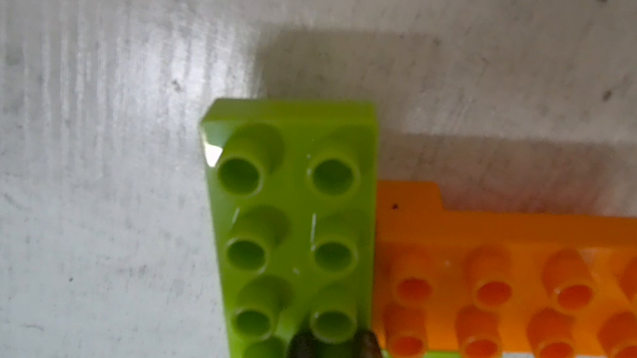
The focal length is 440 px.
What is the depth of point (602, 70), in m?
0.100
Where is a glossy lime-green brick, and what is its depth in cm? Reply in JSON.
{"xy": [291, 154], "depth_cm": 7.8}
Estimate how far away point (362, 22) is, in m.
0.095
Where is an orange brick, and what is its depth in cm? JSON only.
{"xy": [563, 288], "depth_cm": 9.0}
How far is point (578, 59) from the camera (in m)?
0.098
